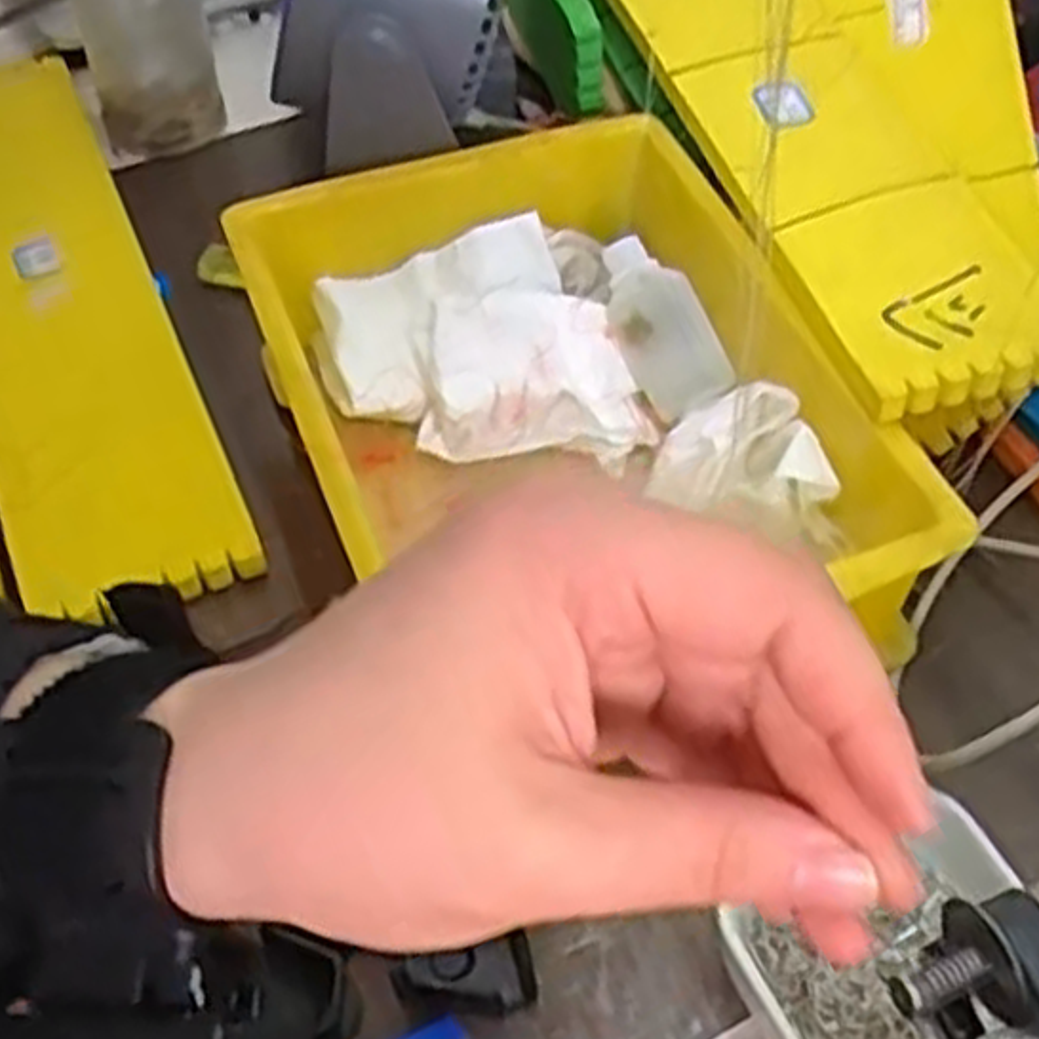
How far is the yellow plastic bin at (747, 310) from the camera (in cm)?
46.5
